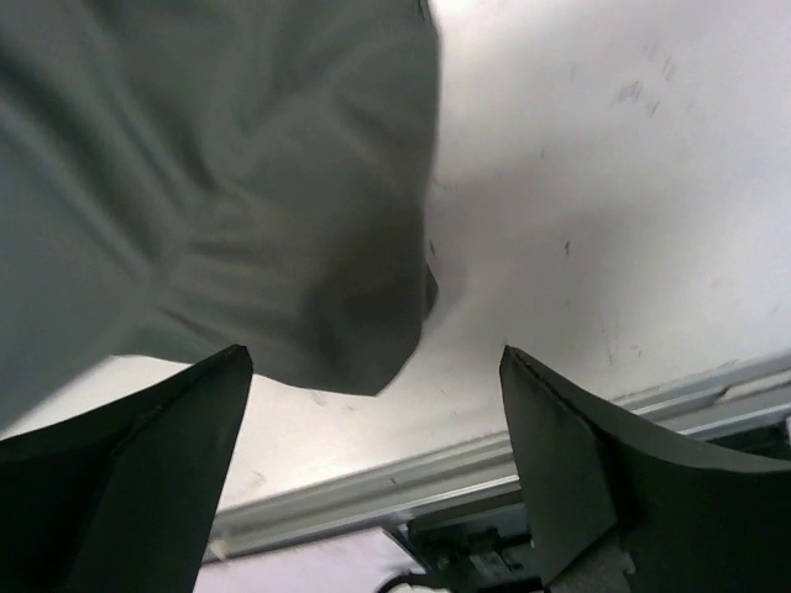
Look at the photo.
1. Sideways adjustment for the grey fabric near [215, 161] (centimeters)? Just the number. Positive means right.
-5.9
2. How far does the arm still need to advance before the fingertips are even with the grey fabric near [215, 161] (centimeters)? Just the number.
6.8
